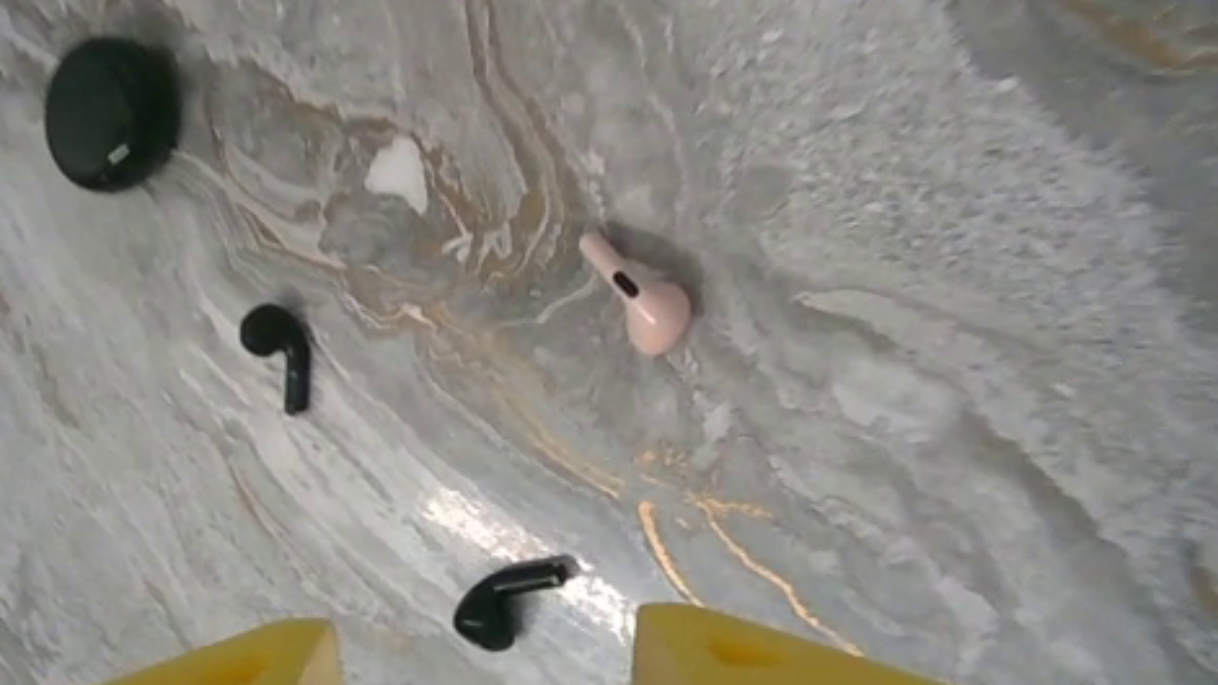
shallower of the pale pink earbud seen at (x=658, y=306) and the round black disc: The pale pink earbud.
the round black disc - width: 4.3cm.
